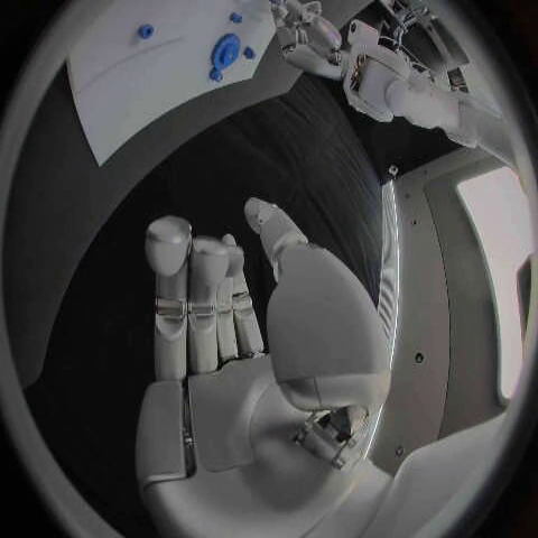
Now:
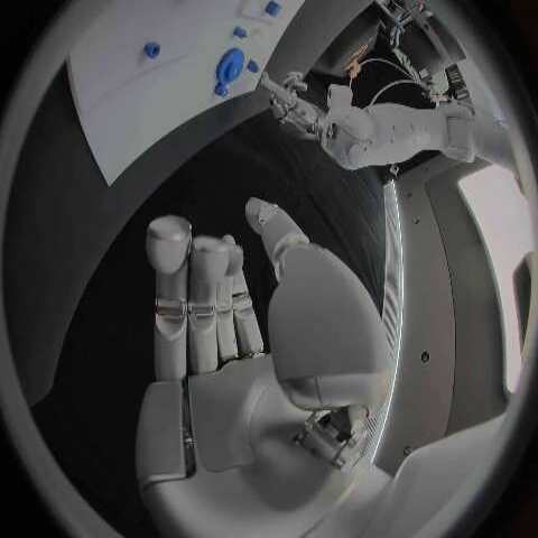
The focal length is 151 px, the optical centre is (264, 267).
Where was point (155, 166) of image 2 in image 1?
[147, 149]
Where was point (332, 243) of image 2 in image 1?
[330, 242]
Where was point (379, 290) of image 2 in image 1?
[374, 291]
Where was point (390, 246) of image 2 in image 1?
[387, 246]
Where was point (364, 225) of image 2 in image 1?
[361, 224]
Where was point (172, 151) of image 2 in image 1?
[165, 135]
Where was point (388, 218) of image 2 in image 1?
[385, 218]
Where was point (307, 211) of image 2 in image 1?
[304, 205]
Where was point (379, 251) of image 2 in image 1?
[375, 251]
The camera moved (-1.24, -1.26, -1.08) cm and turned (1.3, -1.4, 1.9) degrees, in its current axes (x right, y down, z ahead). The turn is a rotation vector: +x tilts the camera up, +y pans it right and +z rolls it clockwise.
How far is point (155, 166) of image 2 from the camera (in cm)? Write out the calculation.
In image 1: (147, 149)
Lens distortion: too large to triangulate
Depth ≈ 22.8 cm
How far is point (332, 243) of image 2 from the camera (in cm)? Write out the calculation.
In image 1: (330, 242)
Lens distortion: small
Without the rotation = (330, 242) rotated by (-1.3, 1.4, -1.9) degrees = (333, 243)
Disparity in x = 333 - 332 = 1 px, too small to triangulate
Depth ≈ 96.5 cm
